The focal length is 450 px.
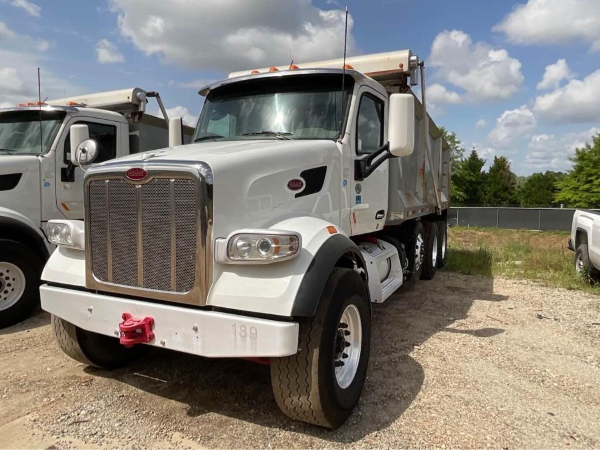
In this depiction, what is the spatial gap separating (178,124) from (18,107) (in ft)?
8.21

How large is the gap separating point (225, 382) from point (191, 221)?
165 centimetres

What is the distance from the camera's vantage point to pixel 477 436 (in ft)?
10.1

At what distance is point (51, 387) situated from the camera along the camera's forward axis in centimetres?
374

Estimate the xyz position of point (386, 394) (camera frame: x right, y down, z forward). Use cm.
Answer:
(69, 136, 366)

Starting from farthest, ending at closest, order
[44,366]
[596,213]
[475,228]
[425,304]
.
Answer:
[475,228], [596,213], [425,304], [44,366]

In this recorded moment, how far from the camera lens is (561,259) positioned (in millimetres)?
9898

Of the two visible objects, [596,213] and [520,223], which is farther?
[520,223]

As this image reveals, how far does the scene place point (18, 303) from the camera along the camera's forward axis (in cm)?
537

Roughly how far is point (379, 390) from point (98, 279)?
2.36 metres

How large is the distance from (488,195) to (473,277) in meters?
43.3

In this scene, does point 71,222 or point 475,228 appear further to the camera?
point 475,228

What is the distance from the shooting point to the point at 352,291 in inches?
131

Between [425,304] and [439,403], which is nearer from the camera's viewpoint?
[439,403]

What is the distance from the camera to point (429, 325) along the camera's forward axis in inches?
218

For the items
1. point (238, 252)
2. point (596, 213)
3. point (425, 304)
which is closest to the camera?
point (238, 252)

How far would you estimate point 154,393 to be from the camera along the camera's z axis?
11.9 feet

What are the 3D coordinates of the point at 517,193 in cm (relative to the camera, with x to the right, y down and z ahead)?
(2468, -357, 5166)

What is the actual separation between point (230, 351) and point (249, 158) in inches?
52.3

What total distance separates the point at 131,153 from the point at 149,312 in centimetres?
471

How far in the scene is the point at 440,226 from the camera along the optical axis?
30.8 ft

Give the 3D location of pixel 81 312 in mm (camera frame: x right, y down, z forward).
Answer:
(-1577, 629, 3271)

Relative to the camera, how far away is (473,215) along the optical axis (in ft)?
99.0
